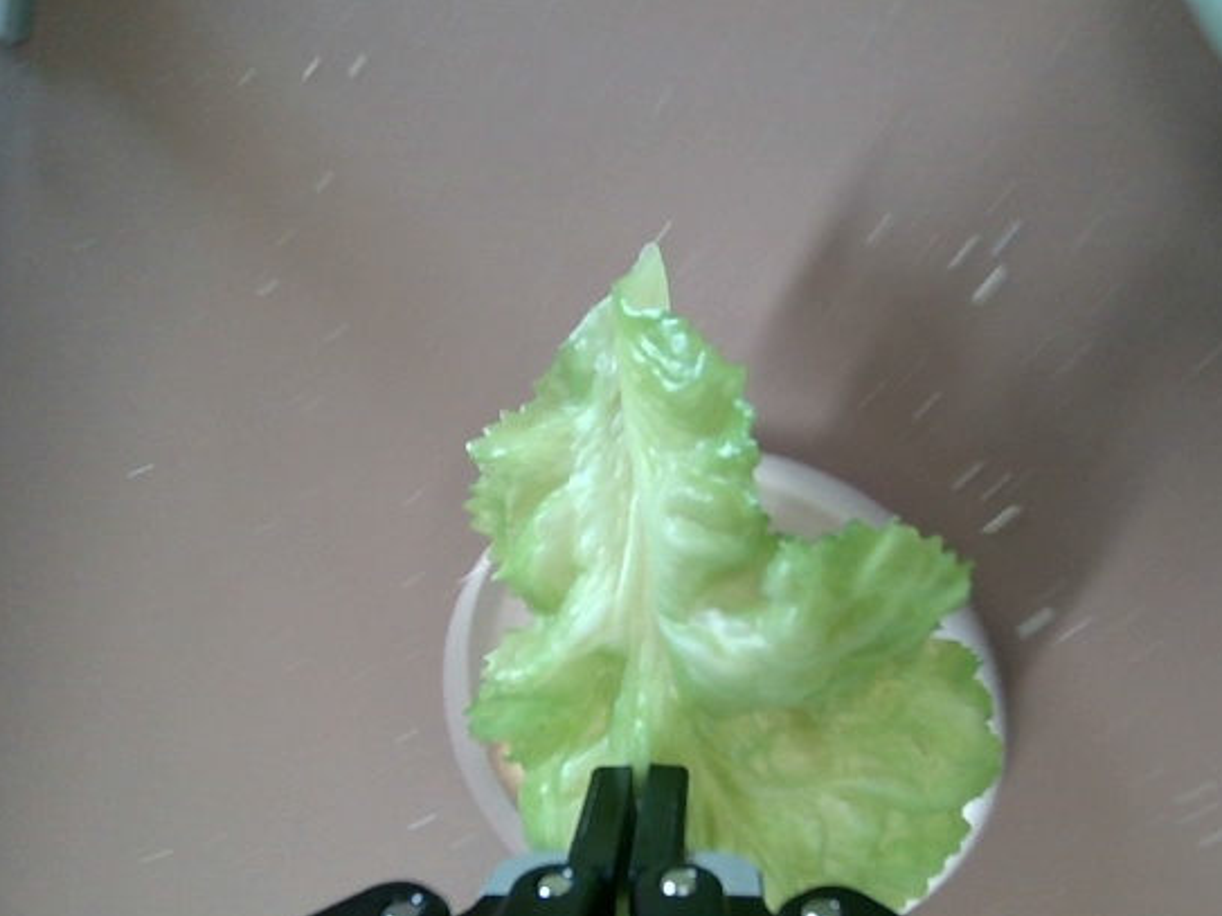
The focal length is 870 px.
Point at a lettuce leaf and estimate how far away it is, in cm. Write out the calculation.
Pixel: (728, 647)
Edges: (483, 432), (926, 887)
Size in the image = √((926 − 483)² + (887 − 432)²) = 635 px
True size ≈ 12.7 cm
Distance = focal length × true size ÷ size in the image = 870 × 12.7 ÷ 635 = 17.4 cm
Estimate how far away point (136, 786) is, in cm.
44.5
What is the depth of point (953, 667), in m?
0.17
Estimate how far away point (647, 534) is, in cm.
16.7
